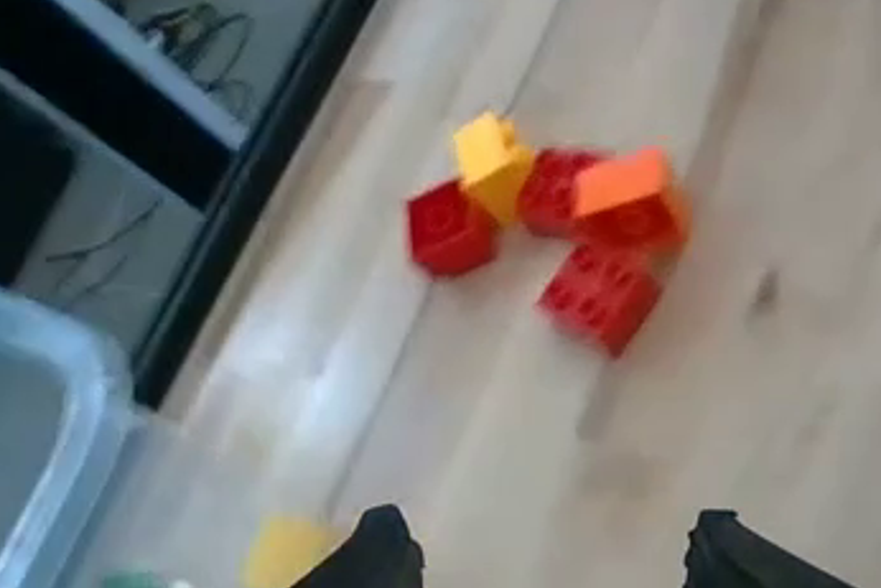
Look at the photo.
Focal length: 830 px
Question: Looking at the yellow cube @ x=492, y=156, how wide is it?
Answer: 31 mm

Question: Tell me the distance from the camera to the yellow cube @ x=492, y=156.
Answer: 327 mm

